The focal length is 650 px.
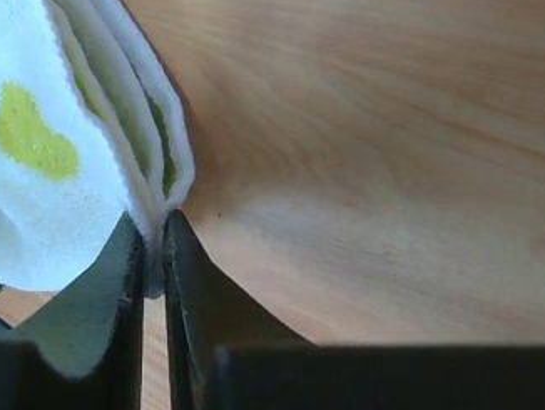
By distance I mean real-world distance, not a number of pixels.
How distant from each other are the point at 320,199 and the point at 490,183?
1.37 inches

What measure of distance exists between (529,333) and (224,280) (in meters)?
0.06

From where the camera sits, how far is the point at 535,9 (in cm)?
8.8

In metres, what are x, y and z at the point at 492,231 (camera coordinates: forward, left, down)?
(0.114, -0.035, 0.004)

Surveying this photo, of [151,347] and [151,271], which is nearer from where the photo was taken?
[151,271]

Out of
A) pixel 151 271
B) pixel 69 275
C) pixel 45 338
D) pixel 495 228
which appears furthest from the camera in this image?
pixel 69 275

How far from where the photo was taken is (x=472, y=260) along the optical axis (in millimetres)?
120

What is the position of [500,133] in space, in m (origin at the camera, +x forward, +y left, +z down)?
(0.102, -0.033, -0.011)

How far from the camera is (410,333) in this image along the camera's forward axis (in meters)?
0.14

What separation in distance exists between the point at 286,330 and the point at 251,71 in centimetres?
5.5

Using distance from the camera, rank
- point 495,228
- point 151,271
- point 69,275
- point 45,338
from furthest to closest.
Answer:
point 69,275 → point 151,271 → point 495,228 → point 45,338

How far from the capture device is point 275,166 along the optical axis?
13.4cm

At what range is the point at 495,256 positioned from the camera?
117mm

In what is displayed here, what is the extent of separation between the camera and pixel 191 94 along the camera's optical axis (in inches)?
5.31

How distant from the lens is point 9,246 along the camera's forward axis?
0.20 meters

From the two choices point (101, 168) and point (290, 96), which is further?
point (101, 168)

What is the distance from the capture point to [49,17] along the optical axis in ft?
0.41

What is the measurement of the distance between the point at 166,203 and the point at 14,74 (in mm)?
48

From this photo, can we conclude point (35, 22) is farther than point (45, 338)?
Yes

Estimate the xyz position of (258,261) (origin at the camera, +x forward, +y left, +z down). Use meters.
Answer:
(0.159, 0.004, 0.013)

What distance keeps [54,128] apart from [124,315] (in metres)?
0.08

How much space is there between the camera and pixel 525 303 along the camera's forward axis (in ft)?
0.39
